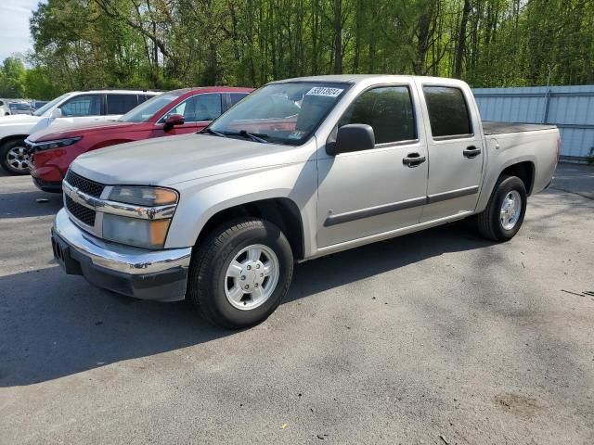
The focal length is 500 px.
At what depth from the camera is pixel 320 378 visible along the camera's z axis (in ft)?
10.0

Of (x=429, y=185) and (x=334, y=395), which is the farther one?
(x=429, y=185)

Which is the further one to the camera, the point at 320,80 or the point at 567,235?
the point at 567,235

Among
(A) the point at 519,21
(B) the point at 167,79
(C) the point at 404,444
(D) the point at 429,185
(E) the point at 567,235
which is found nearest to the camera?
(C) the point at 404,444

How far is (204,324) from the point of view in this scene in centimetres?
376

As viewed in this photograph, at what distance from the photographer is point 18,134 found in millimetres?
10406

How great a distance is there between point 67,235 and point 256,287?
1429mm

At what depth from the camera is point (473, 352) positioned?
3373mm

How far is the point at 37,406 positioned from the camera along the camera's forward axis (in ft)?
9.05

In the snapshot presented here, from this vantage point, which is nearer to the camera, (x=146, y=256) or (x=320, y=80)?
(x=146, y=256)

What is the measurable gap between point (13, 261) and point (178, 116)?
126 inches

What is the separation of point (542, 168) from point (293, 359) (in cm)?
448

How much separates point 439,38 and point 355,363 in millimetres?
23164

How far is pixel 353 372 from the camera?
312 cm

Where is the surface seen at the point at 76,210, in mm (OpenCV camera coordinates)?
(-1653, -87, 3746)

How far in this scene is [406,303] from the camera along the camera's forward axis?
13.7 feet

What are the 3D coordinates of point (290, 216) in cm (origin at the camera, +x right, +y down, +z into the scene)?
(-5, -5, 382)

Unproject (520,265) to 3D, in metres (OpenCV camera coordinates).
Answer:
(2.30, 0.44, 5.14)

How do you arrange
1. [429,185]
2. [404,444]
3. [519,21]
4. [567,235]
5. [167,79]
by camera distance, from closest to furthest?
[404,444], [429,185], [567,235], [519,21], [167,79]

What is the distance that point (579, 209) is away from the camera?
305 inches

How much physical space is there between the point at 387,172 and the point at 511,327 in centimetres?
157

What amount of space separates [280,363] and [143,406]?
0.88 m

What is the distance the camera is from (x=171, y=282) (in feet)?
10.5
